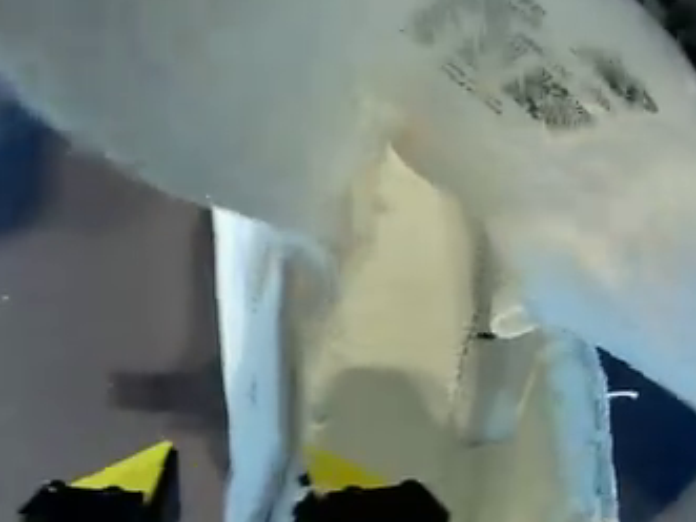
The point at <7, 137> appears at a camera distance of 0.158 m.
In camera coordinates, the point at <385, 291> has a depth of 0.167 m.
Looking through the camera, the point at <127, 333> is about 0.160 m away.
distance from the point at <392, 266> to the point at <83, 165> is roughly 0.134 m
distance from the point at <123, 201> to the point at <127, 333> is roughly 0.054 m
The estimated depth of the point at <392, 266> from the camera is 0.167 m.
